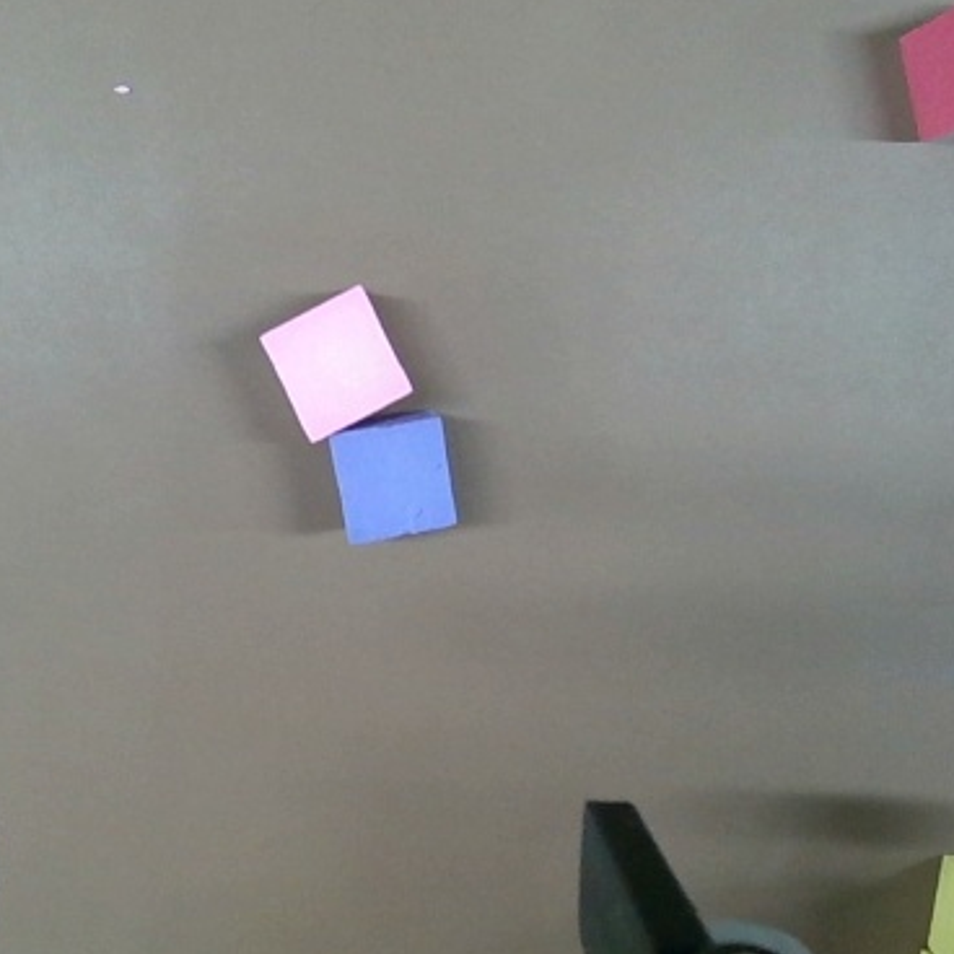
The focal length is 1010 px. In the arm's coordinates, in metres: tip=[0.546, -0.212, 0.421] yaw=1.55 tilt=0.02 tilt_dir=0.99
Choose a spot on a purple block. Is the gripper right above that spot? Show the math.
Purple block: pixel (390, 467)
Going straight down, the gripper lands at: (323, 508)
Error right in the image ≈ 0.035 m
Error up in the image ≈ 0.030 m
Image right, in the arm's axes = (cos(yaw), sin(yaw)) = (cos(1.55), sin(1.55)) = (0.021, 1.000)
Image up, in the arm's axes = (-sin(yaw), cos(yaw)) = (-1.000, 0.021)
Move = error right * image right + error up * image up = 0.035 * (0.021, 1.000) + 0.030 * (-1.000, 0.021) = (-0.029, 0.036) m
Target = tip + move = (0.546, -0.212) + (-0.029, 0.036) = (0.517, -0.176) m
Distance to move = sqrt((-0.029)^2 + 0.036^2) = 0.046 m
Lined up (within 0.02 m)? 0.046 >= 0.02, so no
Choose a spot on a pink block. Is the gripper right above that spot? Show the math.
Pink block: pixel (338, 369)
Going straight down, the gripper lands at: (323, 508)
Error right in the image ≈ 0.009 m
Error up in the image ≈ 0.081 m
Image right, in the arm's axes = (cos(yaw), sin(yaw)) = (cos(1.55), sin(1.55)) = (0.021, 1.000)
Image up, in the arm's axes = (-sin(yaw), cos(yaw)) = (-1.000, 0.021)
Move = error right * image right + error up * image up = 0.009 * (0.021, 1.000) + 0.081 * (-1.000, 0.021) = (-0.081, 0.011) m
Target = tip + move = (0.546, -0.212) + (-0.081, 0.011) = (0.465, -0.201) m
Distance to move = sqrt((-0.081)^2 + 0.011^2) = 0.082 m
Lined up (within 0.02 m)? 0.082 >= 0.02, so no
